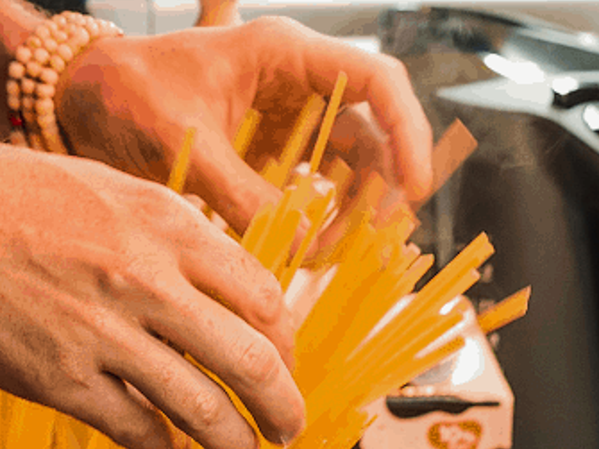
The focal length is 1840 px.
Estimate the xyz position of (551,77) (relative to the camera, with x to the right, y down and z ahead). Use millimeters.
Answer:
(137, -81, 1024)

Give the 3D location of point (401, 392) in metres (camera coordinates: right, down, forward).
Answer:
(0.05, 0.08, 0.88)

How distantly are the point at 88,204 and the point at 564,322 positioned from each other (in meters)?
0.46

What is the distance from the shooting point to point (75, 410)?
0.59 m

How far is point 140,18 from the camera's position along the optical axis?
1.26m

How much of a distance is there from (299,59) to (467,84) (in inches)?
7.8

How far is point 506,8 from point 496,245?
0.27 metres

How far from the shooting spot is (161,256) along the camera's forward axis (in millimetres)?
578

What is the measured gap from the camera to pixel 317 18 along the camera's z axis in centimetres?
119

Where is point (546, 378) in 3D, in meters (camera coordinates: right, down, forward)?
(0.13, 0.08, 0.99)

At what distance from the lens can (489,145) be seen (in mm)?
977

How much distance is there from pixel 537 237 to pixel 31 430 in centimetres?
36

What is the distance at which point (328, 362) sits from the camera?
69cm

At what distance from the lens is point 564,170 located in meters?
0.99

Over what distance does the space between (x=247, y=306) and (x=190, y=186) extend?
19 cm

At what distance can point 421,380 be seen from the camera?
90 cm

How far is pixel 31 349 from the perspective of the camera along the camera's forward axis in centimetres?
58

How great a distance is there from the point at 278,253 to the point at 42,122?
202 mm
